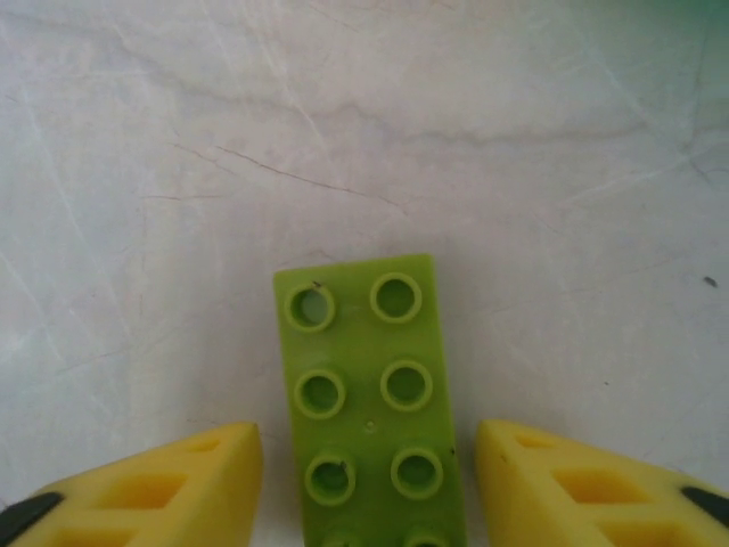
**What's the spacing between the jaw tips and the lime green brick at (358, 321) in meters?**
0.030 metres

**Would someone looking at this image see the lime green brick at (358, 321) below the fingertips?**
no

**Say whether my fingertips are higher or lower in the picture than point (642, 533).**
higher

